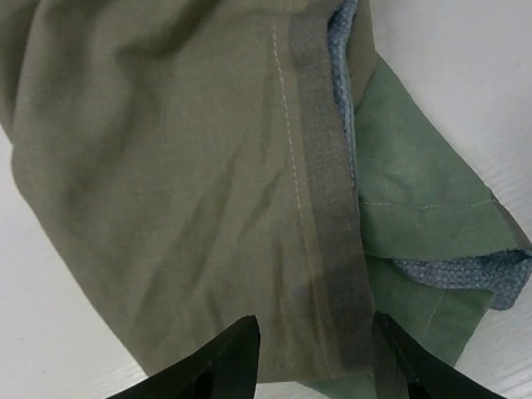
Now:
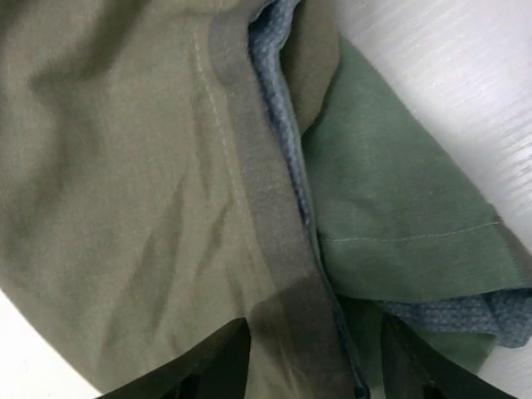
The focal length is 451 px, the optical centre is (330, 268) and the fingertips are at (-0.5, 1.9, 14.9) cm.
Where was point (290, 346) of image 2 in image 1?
[324, 297]
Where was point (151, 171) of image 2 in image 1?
[208, 141]
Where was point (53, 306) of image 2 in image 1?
[103, 256]
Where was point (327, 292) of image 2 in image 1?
[364, 246]
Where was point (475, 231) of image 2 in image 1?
[478, 206]
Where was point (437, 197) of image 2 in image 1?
[448, 178]
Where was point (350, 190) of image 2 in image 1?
[381, 167]
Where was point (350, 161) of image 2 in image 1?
[381, 145]
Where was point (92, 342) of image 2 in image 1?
[133, 295]
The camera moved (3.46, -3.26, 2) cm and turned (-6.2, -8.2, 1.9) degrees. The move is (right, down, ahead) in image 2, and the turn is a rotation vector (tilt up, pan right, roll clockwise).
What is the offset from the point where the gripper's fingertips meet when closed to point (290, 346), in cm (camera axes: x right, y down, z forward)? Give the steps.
Match in image 1: (324, 297)
Lens distortion: small
Corrected for the turn = (324, 297) rotated by (6.2, 8.2, -1.9) degrees = (389, 247)
Shift in x = 389 − 290 = 99 px
Pixels from centre = 389 − 330 = 59 px
Depth = (focal length × move right − pixels from centre × move ahead) ÷ shift = (451 × 3.46 − 59 × 2) ÷ 99 = (1560.46 − 118) ÷ 99 = 1442.46 ÷ 99 = 14.6 cm
Right of the camera = (x − centre x) × depth ÷ focal length = (290 − 330) × 14.6 ÷ 451 = -1.3 cm
Down from the camera = (y − centre y) × depth ÷ focal length = (346 − 268) × 14.6 ÷ 451 = 2.5 cm
Offset = (right, down, depth) − fingertips = (-1.3, 2.5, 14.6) − (-0.5, 1.9, 14.9) = (-0.8, 0.6, -0.3) cm
Would closing now pinch that exact spot? yes
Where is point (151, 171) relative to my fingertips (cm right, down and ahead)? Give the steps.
Match in image 1: (208, 141)
Lens distortion: small
Corrected for the turn = (208, 141) rotated by (6.2, 8.2, -1.9) degrees = (267, 94)
Shift in x = 267 − 151 = 116 px
Pixels from centre = 267 − 330 = -63 px
Depth = (focal length × move right − pixels from centre × move ahead) ÷ shift = (451 × 3.46 − (-63) × 2) ÷ 116 = (1560.46 − (-126)) ÷ 116 = 1686.46 ÷ 116 = 14.5 cm
Right of the camera = (x − centre x) × depth ÷ focal length = (151 − 330) × 14.5 ÷ 451 = -5.8 cm
Down from the camera = (y − centre y) × depth ÷ focal length = (171 − 268) × 14.5 ÷ 451 = -3.1 cm
Offset = (right, down, depth) − fingertips = (-5.8, -3.1, 14.5) − (-0.5, 1.9, 14.9) = (-5.3, -5.0, -0.4) cm
Would closing now pinch that exact spot? no
